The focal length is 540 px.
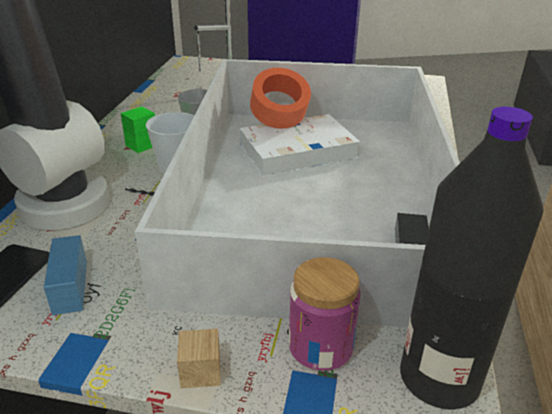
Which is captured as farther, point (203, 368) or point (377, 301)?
point (377, 301)

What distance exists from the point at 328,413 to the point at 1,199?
61.5cm

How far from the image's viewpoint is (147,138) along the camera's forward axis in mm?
1018

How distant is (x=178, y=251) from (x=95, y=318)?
0.15 meters

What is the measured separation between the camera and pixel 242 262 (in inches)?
24.39

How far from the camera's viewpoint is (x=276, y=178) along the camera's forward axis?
940 millimetres

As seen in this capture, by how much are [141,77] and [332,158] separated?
57.9cm

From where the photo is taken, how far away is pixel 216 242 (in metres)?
0.61

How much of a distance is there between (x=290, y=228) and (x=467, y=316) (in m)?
0.37

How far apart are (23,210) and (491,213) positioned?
0.66 m

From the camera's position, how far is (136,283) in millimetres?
714

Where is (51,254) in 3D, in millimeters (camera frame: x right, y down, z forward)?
(-287, 60, 687)

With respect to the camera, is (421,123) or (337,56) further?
(337,56)

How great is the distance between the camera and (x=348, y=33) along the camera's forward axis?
8.385 ft

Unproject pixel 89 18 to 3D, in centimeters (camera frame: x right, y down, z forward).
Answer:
(-36.1, -36.5, 104.2)

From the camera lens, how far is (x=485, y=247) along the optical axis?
1.452ft

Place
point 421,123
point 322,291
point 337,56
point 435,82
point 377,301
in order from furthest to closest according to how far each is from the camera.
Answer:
point 337,56, point 435,82, point 421,123, point 377,301, point 322,291

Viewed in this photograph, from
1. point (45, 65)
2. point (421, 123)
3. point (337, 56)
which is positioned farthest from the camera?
point (337, 56)

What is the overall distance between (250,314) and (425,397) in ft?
0.73

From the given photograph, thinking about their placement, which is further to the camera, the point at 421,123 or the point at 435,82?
the point at 435,82

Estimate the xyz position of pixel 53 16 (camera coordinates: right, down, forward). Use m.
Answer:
(-0.384, -0.329, 0.930)

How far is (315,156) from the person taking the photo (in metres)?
0.97

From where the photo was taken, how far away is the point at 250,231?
0.81 metres
